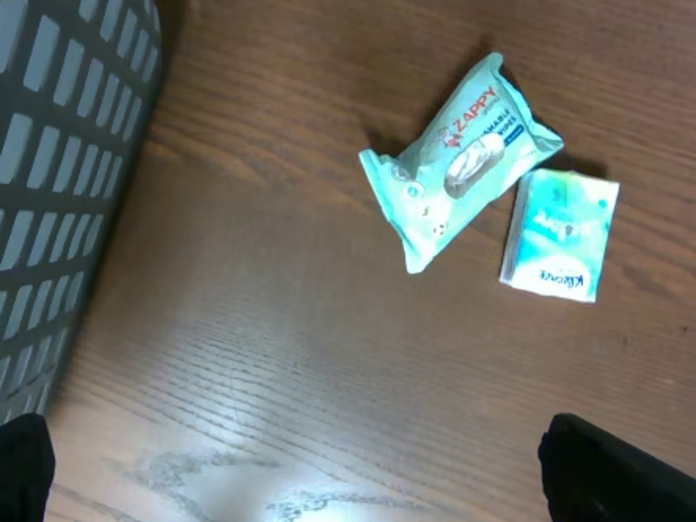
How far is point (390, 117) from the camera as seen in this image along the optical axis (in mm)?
343

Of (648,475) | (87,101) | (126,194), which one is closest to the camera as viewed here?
(648,475)

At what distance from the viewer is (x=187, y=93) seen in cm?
33.8

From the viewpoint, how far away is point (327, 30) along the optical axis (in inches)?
13.39

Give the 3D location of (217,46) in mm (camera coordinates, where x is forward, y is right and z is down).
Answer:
(338, -89, -145)

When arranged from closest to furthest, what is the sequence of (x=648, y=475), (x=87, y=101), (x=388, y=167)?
1. (x=648, y=475)
2. (x=87, y=101)
3. (x=388, y=167)

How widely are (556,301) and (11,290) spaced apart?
317mm

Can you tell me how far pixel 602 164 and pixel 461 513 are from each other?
0.249 meters

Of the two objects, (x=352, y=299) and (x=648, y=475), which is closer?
(x=648, y=475)

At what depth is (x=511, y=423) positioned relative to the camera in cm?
35.2

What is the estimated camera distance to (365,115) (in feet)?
1.123

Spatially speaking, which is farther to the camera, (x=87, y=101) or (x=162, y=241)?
(x=162, y=241)

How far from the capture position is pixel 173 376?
0.343 m

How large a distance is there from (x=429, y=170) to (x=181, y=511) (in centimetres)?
28.4

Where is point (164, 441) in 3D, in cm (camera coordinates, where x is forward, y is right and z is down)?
(34.4, -12.9, 12.6)

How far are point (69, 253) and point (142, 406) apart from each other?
13.1 centimetres

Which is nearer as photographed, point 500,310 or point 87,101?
point 87,101

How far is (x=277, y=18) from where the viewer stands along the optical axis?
339 mm

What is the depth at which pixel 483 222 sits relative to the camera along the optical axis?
1.138ft

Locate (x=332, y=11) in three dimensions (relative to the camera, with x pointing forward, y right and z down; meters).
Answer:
(0.340, -0.011, -0.166)

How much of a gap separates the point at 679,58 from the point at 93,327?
42.7 cm

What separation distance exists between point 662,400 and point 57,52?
0.397m

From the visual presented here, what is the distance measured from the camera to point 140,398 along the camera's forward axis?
13.47 inches
